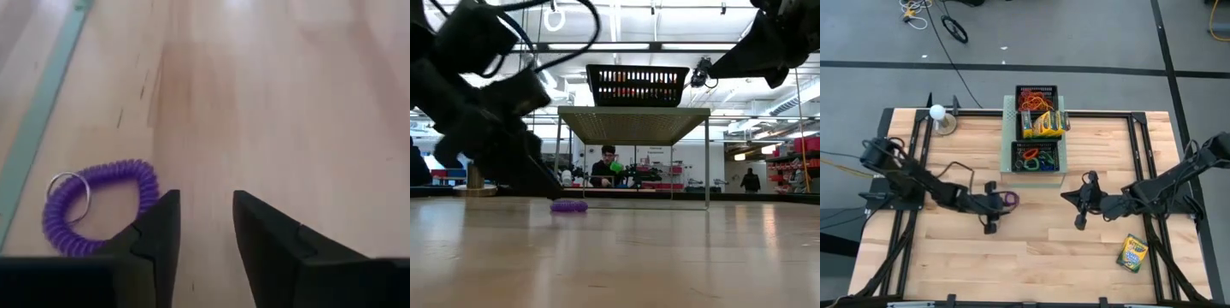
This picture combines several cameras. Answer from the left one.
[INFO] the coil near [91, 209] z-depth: 12 centimeters
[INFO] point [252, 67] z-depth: 17 centimeters
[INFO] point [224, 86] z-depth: 17 centimeters
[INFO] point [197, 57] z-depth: 18 centimeters
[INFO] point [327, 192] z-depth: 13 centimeters
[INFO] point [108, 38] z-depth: 19 centimeters
